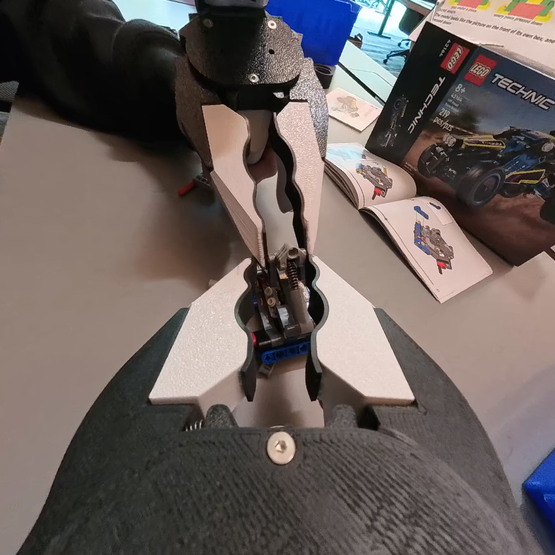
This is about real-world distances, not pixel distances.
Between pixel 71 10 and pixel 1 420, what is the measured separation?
0.329 meters

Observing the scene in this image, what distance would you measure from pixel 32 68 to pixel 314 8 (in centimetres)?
50.5

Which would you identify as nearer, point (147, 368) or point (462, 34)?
point (147, 368)

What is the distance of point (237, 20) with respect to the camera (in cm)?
15.3

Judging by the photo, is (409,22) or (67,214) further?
(409,22)

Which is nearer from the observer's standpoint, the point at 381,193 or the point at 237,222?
the point at 237,222

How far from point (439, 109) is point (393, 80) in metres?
0.486

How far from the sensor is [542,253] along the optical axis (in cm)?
31.6

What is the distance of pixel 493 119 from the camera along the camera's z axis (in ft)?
0.810

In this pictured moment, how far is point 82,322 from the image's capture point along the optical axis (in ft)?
0.515

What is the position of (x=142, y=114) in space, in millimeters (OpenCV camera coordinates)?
(-138, -166, 250)

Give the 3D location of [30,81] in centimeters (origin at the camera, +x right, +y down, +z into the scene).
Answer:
(-26.5, -21.0, 26.5)

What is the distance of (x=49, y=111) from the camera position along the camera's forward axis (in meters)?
0.266

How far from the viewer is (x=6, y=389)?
0.130 meters

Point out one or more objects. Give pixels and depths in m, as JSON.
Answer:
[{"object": "spring strut", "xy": [293, 277], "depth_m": 0.146}, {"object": "open instruction booklet", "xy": [423, 238], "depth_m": 0.266}]

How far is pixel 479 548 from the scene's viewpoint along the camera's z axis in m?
0.037

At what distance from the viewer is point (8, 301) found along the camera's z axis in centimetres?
15.4

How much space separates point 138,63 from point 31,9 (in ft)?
0.332
